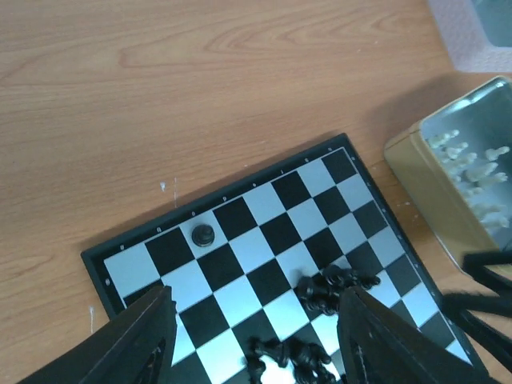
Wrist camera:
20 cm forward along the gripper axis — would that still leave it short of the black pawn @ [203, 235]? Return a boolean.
False
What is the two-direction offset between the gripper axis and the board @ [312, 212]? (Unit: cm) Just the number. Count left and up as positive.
(-5.3, -7.3)
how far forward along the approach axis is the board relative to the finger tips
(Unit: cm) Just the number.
19.7
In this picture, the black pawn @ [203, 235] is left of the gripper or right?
left
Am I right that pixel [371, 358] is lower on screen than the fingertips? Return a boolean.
True
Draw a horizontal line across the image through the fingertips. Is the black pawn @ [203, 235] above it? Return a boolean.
True
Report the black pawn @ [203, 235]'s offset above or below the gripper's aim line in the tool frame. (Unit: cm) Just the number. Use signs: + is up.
-7.2
